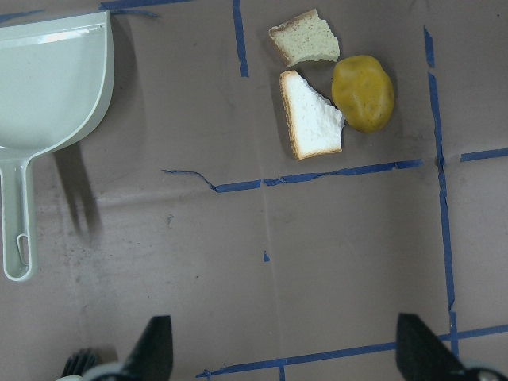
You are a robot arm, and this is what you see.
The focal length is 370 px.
The approach-axis offset between the TCP and the white dustpan at <57, 71> is 30.7 centimeters.
In the photo, the white dustpan at <57, 71> is found to the left of the gripper.
With respect to the gripper tips, the lateral displacement of the bread slice at <314, 122> is 5.9 centimeters right.
Along where the gripper points, the separation between its tips and the bread slice at <314, 122> is 30.6 centimeters.
